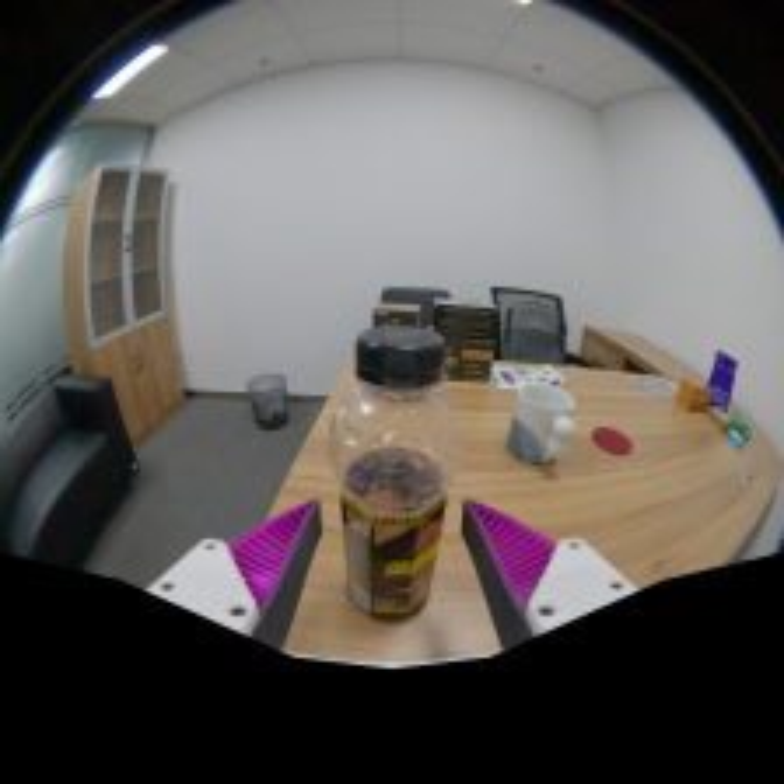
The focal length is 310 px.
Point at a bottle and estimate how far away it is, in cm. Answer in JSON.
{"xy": [397, 439], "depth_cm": 12.9}
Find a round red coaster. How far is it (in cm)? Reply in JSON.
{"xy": [610, 439], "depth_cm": 45.3}
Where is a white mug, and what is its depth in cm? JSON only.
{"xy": [544, 428], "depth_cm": 37.8}
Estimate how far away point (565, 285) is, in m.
1.734
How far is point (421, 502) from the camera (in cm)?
13.9
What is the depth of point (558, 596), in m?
0.061
